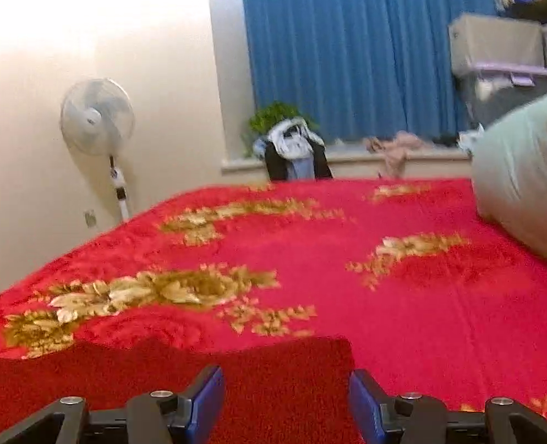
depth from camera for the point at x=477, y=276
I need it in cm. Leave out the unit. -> 67.3
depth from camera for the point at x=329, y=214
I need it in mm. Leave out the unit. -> 1173
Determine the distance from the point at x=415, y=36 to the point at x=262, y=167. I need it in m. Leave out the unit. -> 1.382
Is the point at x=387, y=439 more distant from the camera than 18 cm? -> No
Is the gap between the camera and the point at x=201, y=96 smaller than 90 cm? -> No
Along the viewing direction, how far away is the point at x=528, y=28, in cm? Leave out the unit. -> 192.4
